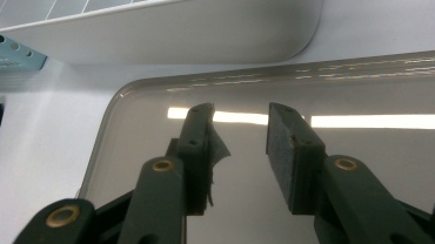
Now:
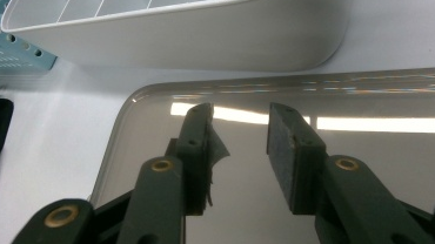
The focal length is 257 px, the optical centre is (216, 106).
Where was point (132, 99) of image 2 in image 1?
[119, 94]
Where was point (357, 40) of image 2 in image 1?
[333, 30]
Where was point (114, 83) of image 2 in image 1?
[103, 80]
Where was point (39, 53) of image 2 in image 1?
[29, 53]
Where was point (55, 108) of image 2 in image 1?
[46, 107]
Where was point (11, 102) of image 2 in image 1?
[2, 103]
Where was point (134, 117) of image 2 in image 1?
[122, 112]
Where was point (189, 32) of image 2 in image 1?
[169, 25]
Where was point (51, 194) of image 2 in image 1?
[42, 190]
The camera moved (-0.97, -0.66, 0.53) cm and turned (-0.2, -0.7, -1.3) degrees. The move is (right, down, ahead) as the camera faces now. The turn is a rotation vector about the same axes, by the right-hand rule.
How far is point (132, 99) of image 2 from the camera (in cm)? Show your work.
Same point in image 1: (119, 94)
Lens distortion: small
With the camera's turn undone = (119, 94) rotated by (0.2, 0.7, 1.3) degrees = (123, 91)
Parallax in x = 123 − 132 = -9 px, too small to triangulate
Depth by eye ≈ 22.6 cm
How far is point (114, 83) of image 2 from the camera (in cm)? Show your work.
Same point in image 1: (103, 80)
Lens distortion: small
With the camera's turn undone = (103, 80) rotated by (0.2, 0.7, 1.3) degrees = (107, 77)
Parallax in x = 107 − 114 = -7 px, too small to triangulate
Depth by eye ≈ 25.6 cm
